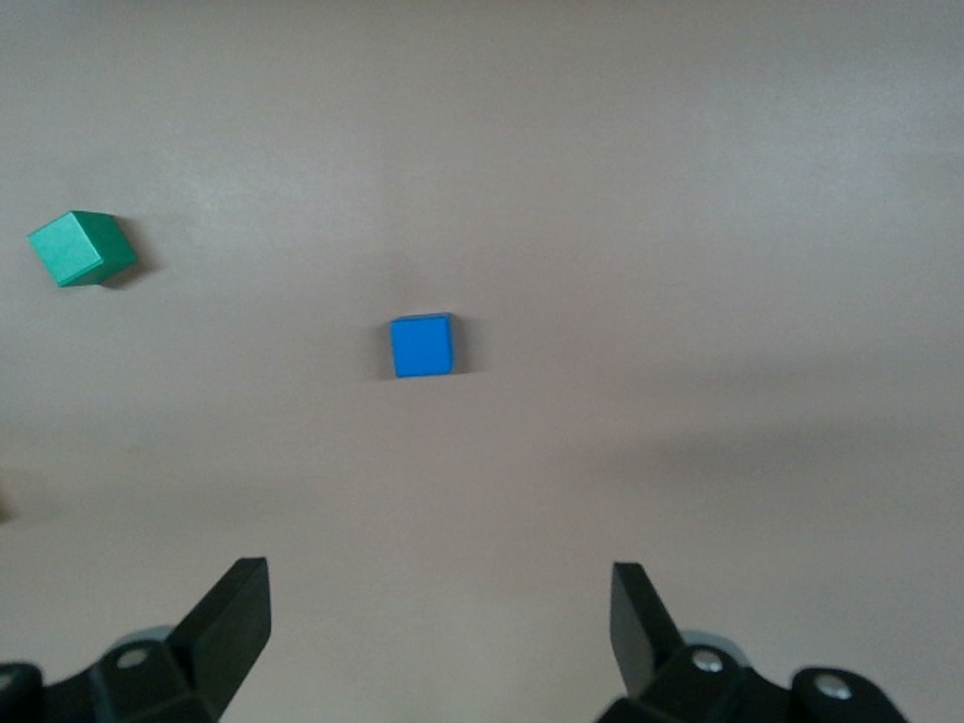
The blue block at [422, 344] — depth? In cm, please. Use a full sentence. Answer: The distance from the camera to the blue block at [422, 344] is 50.0cm.
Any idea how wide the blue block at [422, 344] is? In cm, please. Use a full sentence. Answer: The real-world width of the blue block at [422, 344] is close to 5.5cm.
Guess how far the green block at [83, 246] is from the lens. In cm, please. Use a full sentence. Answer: In camera coordinates, the green block at [83, 246] has a depth of 48.4cm.
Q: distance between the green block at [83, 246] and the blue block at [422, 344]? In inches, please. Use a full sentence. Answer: Between the green block at [83, 246] and the blue block at [422, 344], the distance is 11.6in.
